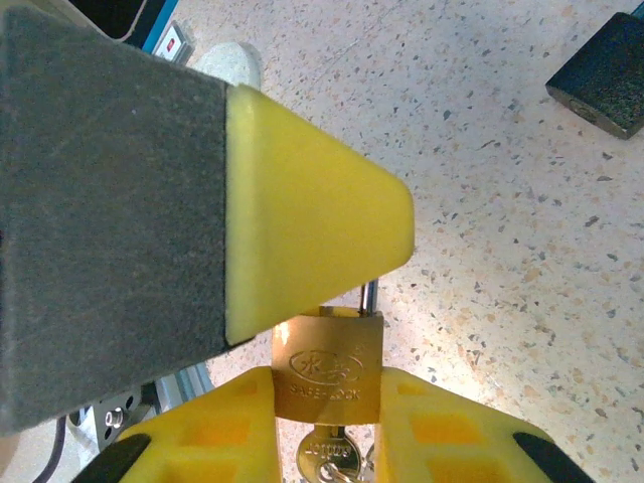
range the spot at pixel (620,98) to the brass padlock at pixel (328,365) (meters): 0.117
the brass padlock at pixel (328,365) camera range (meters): 0.086
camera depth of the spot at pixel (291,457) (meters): 0.180
